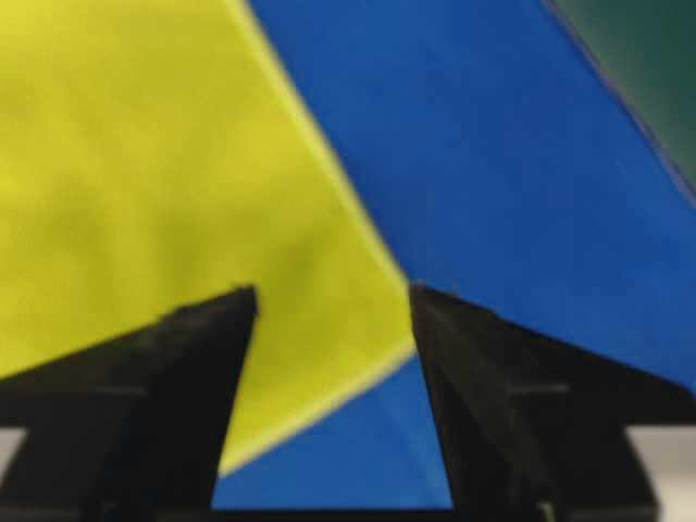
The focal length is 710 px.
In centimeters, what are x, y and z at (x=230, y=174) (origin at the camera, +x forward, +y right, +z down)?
(30.6, -4.9, -4.2)

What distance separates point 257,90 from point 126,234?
0.290 ft

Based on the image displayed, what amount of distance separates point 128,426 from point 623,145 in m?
0.301

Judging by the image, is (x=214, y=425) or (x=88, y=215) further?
(x=88, y=215)

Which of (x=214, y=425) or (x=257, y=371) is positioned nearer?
(x=214, y=425)

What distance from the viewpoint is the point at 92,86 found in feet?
1.039

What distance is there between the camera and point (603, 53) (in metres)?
0.350

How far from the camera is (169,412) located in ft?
0.338

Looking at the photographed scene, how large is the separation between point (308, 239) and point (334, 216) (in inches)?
0.63

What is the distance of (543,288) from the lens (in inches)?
11.88

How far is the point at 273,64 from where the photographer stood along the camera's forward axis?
1.073ft

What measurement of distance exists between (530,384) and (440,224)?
0.224 meters

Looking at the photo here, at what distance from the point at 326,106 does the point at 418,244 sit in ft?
0.262

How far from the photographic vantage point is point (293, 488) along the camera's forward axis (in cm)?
26.5

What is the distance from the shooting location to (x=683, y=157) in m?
0.331

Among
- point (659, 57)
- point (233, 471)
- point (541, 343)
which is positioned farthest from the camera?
point (659, 57)

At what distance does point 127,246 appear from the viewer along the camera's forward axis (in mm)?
292

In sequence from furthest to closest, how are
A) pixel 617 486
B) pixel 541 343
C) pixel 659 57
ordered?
1. pixel 659 57
2. pixel 541 343
3. pixel 617 486

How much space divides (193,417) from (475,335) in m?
0.050

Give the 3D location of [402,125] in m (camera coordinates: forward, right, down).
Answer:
(0.327, 0.027, -0.067)

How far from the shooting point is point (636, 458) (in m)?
0.077

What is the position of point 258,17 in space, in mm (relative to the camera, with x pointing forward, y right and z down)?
(343, -41, -123)
